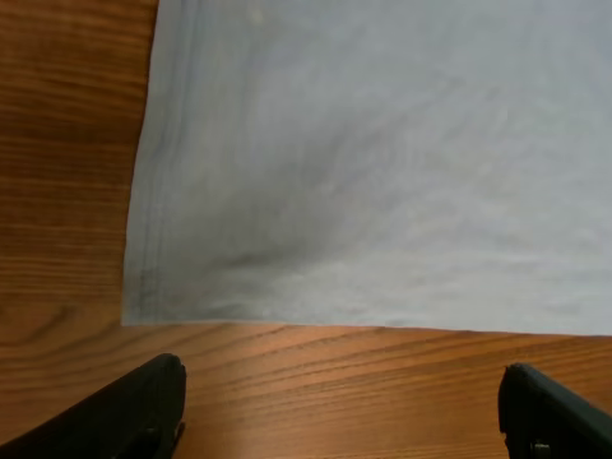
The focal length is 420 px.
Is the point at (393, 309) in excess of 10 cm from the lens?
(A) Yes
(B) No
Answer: (A)
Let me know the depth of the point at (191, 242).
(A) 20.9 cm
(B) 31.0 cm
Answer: (A)
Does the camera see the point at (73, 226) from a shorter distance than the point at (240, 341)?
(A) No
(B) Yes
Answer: (B)
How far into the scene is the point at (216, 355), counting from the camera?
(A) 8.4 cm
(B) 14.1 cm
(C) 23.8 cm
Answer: (C)
